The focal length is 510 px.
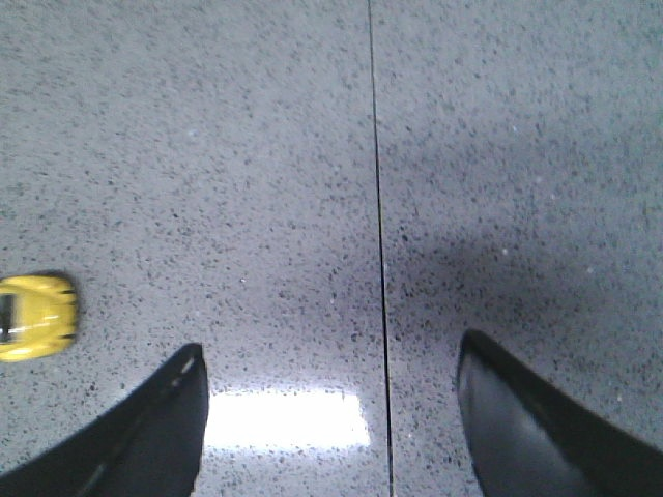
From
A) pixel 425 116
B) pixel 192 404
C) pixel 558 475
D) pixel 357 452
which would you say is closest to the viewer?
pixel 558 475

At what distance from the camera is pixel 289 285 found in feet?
0.941

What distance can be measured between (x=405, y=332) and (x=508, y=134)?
0.126 m

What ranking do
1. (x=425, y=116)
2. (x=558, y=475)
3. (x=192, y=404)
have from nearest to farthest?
(x=558, y=475), (x=192, y=404), (x=425, y=116)

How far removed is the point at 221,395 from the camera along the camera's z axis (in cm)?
28.2

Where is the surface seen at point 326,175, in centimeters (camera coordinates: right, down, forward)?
(-0.1, -3.5, 29.4)

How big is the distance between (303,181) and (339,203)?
2.5cm

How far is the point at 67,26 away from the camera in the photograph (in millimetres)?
320

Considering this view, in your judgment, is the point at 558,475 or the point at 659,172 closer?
the point at 558,475

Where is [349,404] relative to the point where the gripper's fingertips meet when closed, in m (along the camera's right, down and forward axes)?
(0.009, 0.059, 0.159)

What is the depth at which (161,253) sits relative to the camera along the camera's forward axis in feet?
0.971

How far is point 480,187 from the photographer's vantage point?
286mm

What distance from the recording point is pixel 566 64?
0.292m

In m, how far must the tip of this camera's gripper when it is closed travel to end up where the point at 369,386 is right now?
0.168

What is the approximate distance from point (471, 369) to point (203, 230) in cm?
21.8

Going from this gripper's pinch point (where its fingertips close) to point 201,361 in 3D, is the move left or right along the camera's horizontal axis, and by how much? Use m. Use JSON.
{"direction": "left", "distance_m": 0.029}

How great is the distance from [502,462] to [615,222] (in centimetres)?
22.9

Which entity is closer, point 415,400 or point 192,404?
point 192,404

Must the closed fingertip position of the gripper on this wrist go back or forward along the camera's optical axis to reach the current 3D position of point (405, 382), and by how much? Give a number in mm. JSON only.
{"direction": "forward", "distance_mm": 159}

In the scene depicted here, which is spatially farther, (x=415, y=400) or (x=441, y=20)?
(x=441, y=20)

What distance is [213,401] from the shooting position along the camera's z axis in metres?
0.282

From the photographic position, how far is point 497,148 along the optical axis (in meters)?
0.288

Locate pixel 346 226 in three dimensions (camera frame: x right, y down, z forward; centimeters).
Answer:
(1.0, -0.6, 28.9)

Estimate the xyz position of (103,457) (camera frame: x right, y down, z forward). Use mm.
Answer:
(-31, 31, 71)

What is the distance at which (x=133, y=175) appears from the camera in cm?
30.3

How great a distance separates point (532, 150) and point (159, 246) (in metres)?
0.219

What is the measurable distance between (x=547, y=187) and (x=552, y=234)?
0.026 meters
